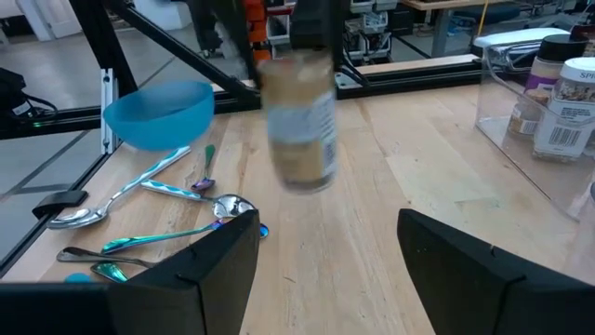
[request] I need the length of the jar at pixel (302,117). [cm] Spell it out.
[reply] Twelve centimetres.
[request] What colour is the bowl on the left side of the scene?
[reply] The bowl is blue.
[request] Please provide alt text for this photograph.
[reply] A gripper's view of a wooden tabletop with a bowl, scattered metallic utensils, a blurred jar and further containers in a clear bin.
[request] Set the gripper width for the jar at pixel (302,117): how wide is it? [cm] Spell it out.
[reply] Six centimetres.
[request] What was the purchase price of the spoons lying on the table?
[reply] The photo cannot show this.
